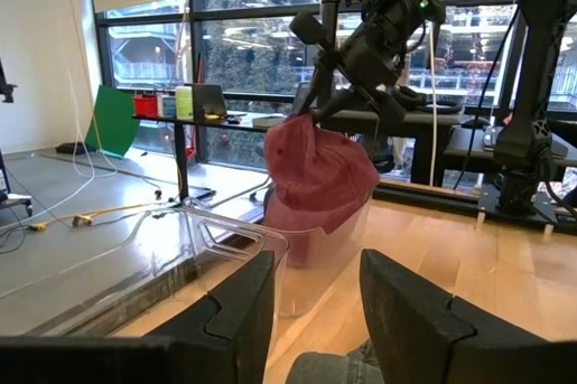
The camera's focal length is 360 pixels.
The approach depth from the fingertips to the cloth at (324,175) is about 34 centimeters.
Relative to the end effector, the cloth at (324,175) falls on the right.
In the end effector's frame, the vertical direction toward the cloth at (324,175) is down.
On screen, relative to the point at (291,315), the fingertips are higher.
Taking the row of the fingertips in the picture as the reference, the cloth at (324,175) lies above it.
